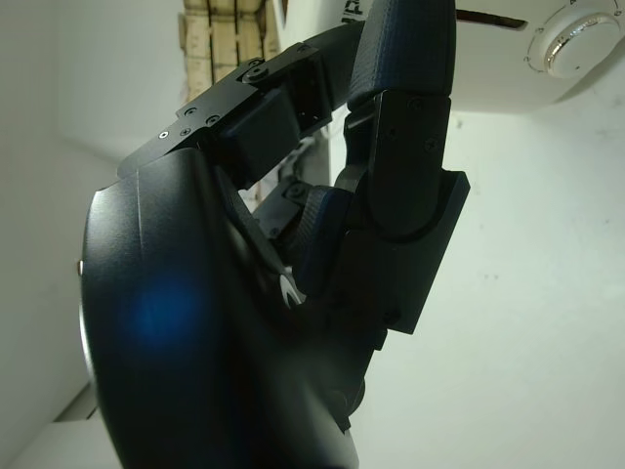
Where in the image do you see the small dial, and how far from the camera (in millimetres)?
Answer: (574, 37), 121 millimeters
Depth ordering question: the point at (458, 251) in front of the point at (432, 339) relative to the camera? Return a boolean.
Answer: true
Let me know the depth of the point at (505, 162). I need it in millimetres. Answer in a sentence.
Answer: The point at (505, 162) appears at a camera distance of 223 millimeters.
